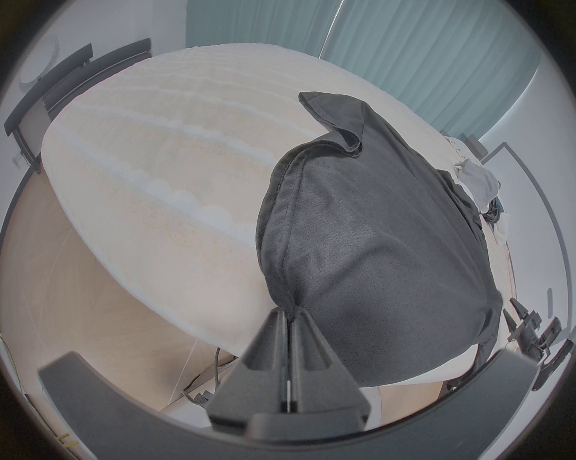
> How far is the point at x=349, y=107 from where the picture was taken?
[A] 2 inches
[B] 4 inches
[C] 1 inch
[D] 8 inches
[D]
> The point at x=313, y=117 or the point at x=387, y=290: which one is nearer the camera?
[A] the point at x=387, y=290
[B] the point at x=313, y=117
[A]
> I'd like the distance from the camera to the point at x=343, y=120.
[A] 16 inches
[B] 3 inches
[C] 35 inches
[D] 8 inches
[D]
